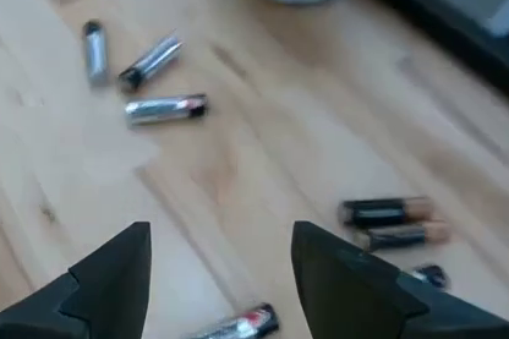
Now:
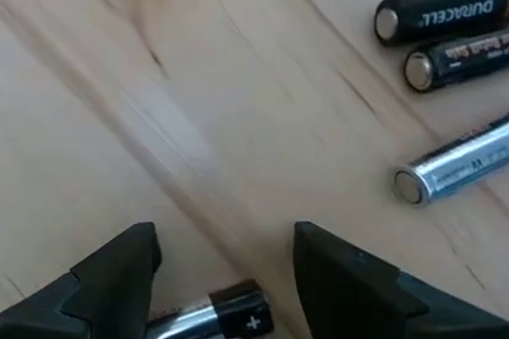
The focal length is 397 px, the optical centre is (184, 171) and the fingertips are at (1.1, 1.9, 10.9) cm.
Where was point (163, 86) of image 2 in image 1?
[225, 232]
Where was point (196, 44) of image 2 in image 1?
[244, 213]
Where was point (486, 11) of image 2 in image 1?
[396, 214]
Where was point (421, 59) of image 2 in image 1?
[364, 234]
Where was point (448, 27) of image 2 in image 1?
[376, 220]
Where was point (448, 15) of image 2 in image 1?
[376, 213]
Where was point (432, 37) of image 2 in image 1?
[369, 224]
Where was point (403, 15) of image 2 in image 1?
[352, 210]
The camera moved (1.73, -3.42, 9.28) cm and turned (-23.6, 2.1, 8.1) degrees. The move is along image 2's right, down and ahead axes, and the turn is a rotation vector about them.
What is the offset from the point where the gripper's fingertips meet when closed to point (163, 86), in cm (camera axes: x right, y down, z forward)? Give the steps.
Same point in image 1: (225, 232)
Lens distortion: small
Corrected for the turn = (225, 232) rotated by (23.6, -2.1, -8.1) degrees = (208, 61)
Disparity in x = 208 - 163 = 45 px
Pixels from centre = 208 - 184 = 24 px
Depth = (focal length * move right - pixels from centre * move ahead) / disparity = (397 * 1.73 - 24 * 9.28) / 45 = (686.81 - 222.72) / 45 = 464.09 / 45 = 10.3 cm
Right of the camera = (x - centre x) * depth / focal length = (163 - 184) * 10.3 / 397 = -0.5 cm
Down from the camera = (y - centre y) * depth / focal length = (86 - 171) * 10.3 / 397 = -2.2 cm
From the fingertips = (right, down, depth) - fingertips = (-0.5, -2.2, 10.3) - (1.1, 1.9, 10.9) = (-1.6, -4.1, -0.6) cm
Would closing now pinch that exact spot? no
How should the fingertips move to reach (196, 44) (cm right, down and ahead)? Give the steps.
Same point in image 1: (244, 213)
Lens distortion: small
Corrected for the turn = (244, 213) rotated by (23.6, -2.1, -8.1) degrees = (225, 38)
Disparity in x = 225 - 196 = 29 px
Pixels from centre = 225 - 184 = 41 px
Depth = (focal length * move right - pixels from centre * move ahead) / disparity = (397 * 1.73 - 41 * 9.28) / 29 = (686.81 - 380.48) / 29 = 306.33 / 29 = 10.6 cm
Right of the camera = (x - centre x) * depth / focal length = (196 - 184) * 10.6 / 397 = 0.3 cm
Down from the camera = (y - centre y) * depth / focal length = (44 - 171) * 10.6 / 397 = -3.4 cm
From the fingertips = (right, down, depth) - fingertips = (0.3, -3.4, 10.6) - (1.1, 1.9, 10.9) = (-0.8, -5.3, -0.3) cm
Would closing now pinch that exact spot? no
